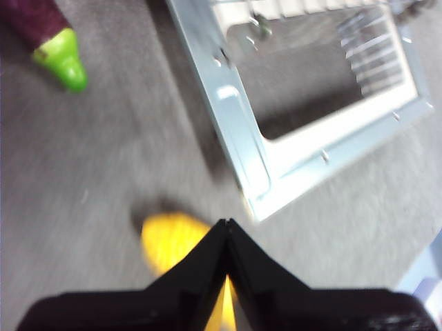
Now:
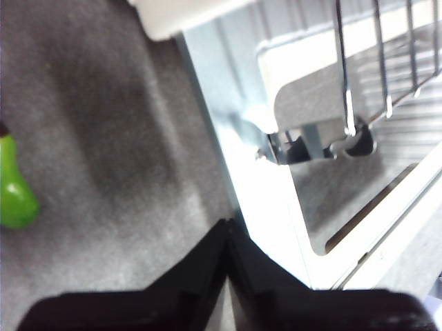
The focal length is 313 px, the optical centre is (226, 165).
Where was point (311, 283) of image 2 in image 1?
[264, 158]
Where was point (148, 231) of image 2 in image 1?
[154, 127]
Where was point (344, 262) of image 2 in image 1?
[294, 155]
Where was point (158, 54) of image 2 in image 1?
[160, 20]
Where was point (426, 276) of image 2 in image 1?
[412, 241]
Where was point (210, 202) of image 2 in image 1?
[197, 119]
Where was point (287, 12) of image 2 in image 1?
out of view
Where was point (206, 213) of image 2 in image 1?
[194, 126]
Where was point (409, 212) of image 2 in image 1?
[353, 139]
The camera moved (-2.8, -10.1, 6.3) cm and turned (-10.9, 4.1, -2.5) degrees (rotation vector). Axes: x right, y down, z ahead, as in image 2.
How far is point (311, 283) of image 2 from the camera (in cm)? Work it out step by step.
Match in image 1: (264, 158)
Lens distortion: small
Without the rotation = (264, 158) rotated by (10.9, -4.1, 2.5) degrees = (244, 99)
Parallax in y = 99 - 283 = -184 px
Pixels from centre = 99 - 165 = -66 px
Depth = (focal length × move down - pixels from centre × move ahead) / parallax = (313 × (-10.1) - (-66) × 6.3) / (-184) = (-3161.3 - (-415.8)) / (-184) = -2745.5 / (-184) = 14.9 cm
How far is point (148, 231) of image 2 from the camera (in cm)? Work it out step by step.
Match in image 1: (154, 127)
Lens distortion: small
Without the rotation = (154, 127) rotated by (10.9, -4.1, 2.5) degrees = (129, 59)
Parallax in y = 59 - 231 = -172 px
Pixels from centre = 59 - 165 = -106 px
Depth = (focal length × move down - pixels from centre × move ahead) / parallax = (313 × (-10.1) - (-106) × 6.3) / (-172) = (-3161.3 - (-667.8)) / (-172) = -2493.5 / (-172) = 14.5 cm
